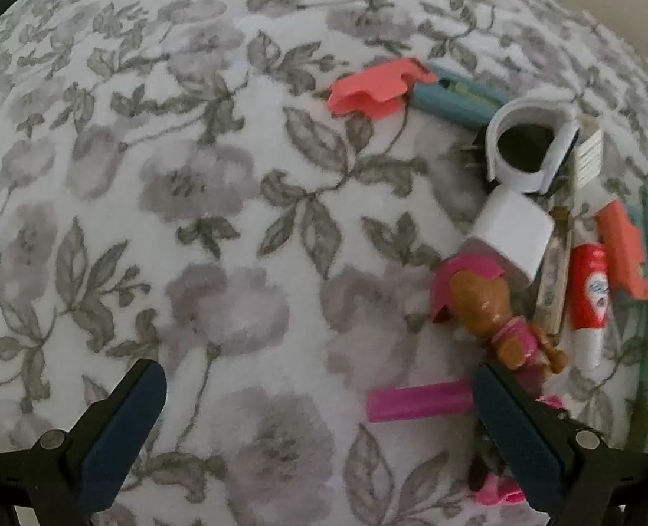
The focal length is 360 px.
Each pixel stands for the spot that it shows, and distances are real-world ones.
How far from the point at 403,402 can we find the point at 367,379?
0.079ft

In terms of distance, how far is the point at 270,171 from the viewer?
0.204m

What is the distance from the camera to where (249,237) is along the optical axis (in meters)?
0.191

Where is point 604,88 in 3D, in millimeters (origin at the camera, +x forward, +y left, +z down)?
(251, -282, -173)

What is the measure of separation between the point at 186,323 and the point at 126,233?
67 mm

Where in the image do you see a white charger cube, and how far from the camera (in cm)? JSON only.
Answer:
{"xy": [511, 232], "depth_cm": 17.0}

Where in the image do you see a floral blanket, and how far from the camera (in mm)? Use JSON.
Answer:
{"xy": [213, 208], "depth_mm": 196}

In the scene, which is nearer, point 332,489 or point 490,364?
point 490,364

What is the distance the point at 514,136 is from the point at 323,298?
15.0 centimetres

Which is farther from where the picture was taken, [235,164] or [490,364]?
[235,164]

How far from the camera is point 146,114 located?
0.217 meters

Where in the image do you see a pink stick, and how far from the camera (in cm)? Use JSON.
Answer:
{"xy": [416, 403], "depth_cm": 15.1}

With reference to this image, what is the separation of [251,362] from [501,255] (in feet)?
0.444

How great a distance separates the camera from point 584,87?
9.68 inches

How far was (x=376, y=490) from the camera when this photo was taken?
0.153m

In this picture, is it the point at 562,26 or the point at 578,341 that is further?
the point at 562,26

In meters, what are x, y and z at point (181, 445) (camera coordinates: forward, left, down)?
(0.156, 0.071, 0.092)

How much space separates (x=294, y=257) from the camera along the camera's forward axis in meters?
0.189

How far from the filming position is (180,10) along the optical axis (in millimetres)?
259

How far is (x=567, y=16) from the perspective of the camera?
0.293m
